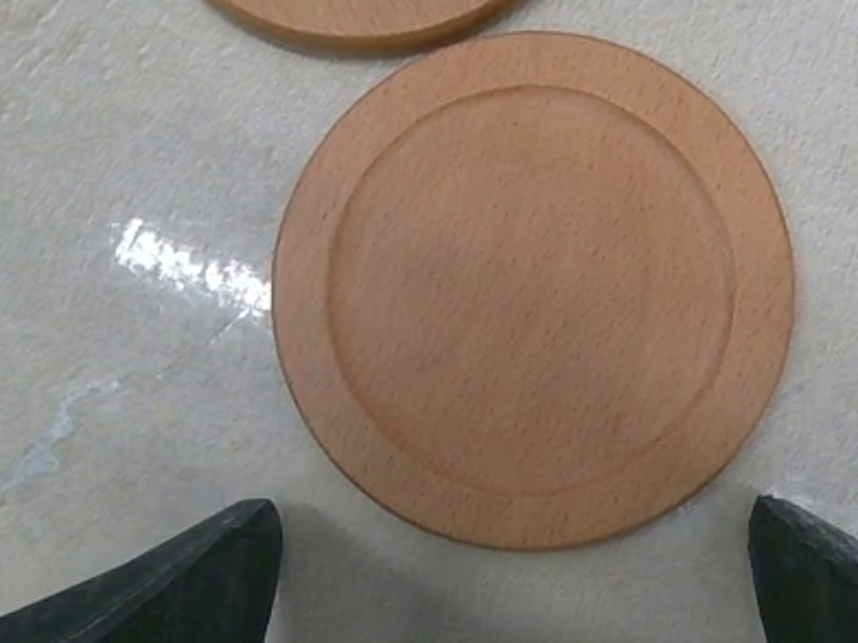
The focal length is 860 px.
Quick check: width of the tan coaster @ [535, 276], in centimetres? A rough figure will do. 9 centimetres.
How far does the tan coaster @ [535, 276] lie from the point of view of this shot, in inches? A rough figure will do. 6 inches.
